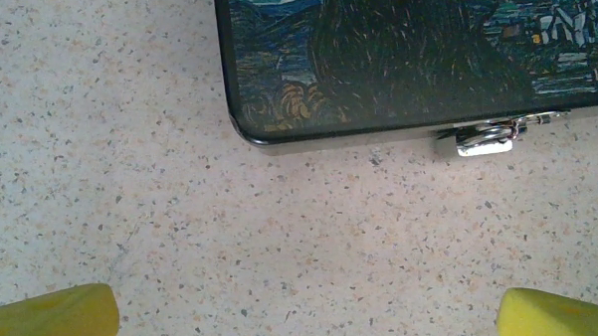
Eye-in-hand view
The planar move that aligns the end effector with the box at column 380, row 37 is 0.03 m to the right and 0.05 m up.
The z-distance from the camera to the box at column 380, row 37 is 0.14 m.
